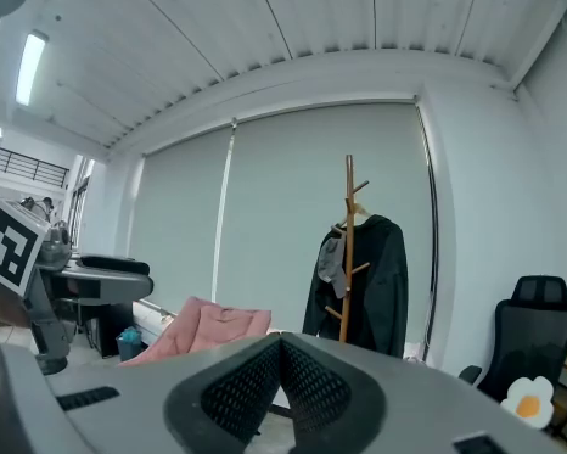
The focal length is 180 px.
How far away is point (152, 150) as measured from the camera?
2581 mm

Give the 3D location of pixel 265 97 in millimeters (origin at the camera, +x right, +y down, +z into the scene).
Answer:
(-175, -1328, 1711)

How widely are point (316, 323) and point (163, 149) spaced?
3130mm

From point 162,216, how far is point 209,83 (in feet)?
5.71

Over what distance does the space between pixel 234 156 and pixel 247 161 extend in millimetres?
203

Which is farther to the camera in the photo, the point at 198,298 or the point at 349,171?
the point at 198,298

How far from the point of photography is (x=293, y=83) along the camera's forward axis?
1543 millimetres

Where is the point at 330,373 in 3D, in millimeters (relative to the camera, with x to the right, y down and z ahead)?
(21, 62, 64)

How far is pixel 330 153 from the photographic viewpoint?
4.982ft

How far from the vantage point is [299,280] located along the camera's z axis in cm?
138.3

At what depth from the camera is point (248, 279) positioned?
5.032 feet

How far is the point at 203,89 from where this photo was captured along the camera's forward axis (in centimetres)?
189.6

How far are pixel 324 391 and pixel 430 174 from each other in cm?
165.8

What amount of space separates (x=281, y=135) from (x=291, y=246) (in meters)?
1.09

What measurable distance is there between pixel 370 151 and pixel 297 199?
72.6cm

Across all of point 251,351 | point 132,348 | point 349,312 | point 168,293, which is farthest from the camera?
point 168,293

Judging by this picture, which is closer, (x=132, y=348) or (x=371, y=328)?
(x=371, y=328)

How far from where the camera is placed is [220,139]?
203.4 centimetres

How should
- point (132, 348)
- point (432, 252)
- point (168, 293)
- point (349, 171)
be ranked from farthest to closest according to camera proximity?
point (168, 293), point (132, 348), point (432, 252), point (349, 171)

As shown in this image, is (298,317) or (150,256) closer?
(298,317)

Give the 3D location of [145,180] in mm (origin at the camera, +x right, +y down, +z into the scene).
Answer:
(-2206, -790, 2540)

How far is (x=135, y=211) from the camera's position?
2.50 m

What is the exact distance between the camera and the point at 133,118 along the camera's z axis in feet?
7.49
